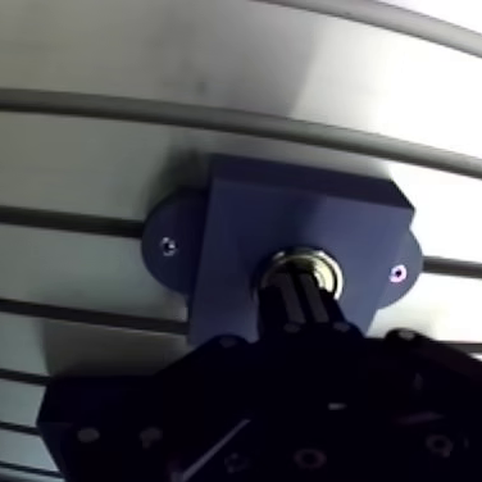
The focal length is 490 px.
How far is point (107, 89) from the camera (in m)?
0.17
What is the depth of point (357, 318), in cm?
19.1
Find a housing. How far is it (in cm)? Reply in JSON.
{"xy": [295, 218], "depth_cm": 16.8}
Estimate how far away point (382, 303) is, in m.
0.20
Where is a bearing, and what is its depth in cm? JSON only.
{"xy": [305, 259], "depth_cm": 17.3}
